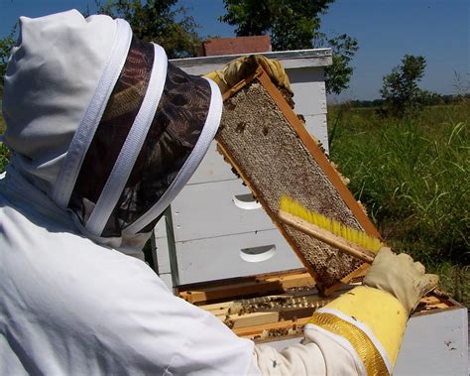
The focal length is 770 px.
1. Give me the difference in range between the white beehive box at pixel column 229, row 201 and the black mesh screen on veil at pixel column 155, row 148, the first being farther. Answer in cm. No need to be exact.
97
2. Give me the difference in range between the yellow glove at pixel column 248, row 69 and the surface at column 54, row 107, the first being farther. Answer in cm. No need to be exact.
47
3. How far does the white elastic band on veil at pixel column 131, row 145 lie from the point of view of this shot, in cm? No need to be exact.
109
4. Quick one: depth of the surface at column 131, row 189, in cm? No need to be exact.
113
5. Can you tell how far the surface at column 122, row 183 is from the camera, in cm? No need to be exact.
110
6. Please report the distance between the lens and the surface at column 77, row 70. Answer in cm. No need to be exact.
107
